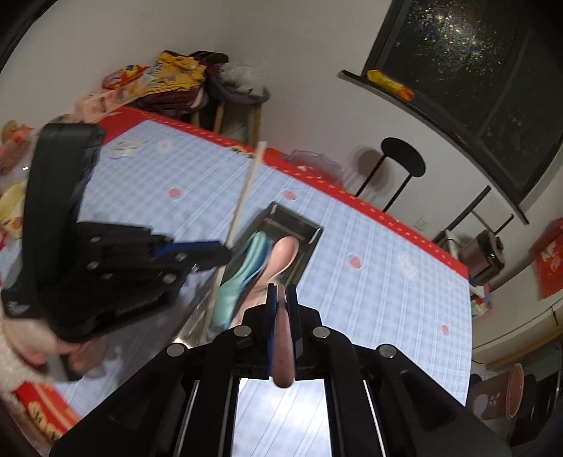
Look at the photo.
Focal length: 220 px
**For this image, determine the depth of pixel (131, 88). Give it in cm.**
50.3 centimeters.

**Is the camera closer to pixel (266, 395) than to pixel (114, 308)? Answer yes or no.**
No.

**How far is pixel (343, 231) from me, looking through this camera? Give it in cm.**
41.0 centimeters.

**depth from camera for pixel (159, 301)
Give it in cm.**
9.9 centimeters.

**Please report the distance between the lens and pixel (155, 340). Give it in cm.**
21.9 centimeters.

